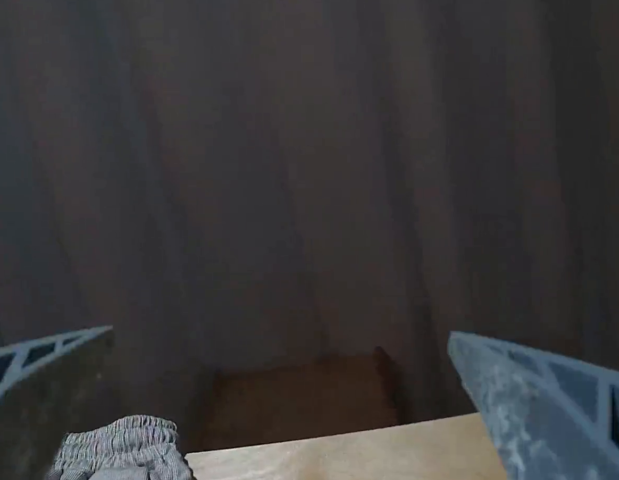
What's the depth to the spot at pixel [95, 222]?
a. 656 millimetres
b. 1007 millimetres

b.

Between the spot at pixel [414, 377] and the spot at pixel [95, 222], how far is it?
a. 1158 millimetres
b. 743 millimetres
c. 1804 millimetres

b.

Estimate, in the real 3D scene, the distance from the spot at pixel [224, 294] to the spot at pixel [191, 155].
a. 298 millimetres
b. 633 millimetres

a.

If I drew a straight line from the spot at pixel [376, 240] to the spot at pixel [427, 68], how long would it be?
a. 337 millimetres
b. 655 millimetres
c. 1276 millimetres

a.

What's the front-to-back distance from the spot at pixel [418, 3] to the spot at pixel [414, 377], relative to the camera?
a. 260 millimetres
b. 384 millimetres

a.

